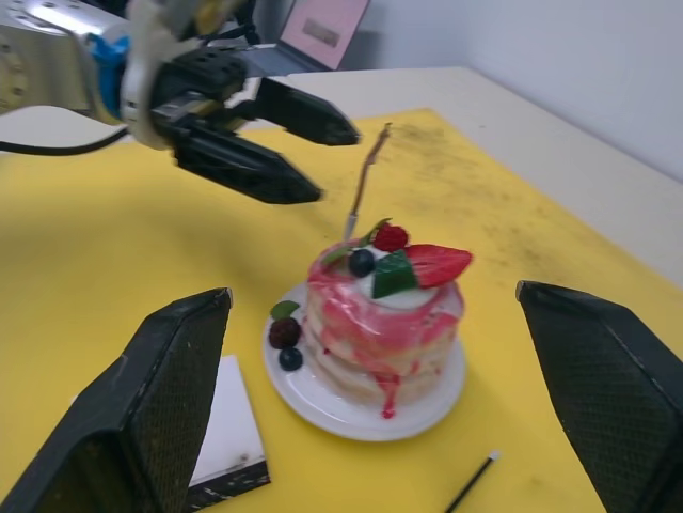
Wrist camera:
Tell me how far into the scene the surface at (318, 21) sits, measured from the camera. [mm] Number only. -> 1112
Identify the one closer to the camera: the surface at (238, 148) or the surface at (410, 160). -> surface at (238, 148)
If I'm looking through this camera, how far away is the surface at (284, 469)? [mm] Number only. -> 205
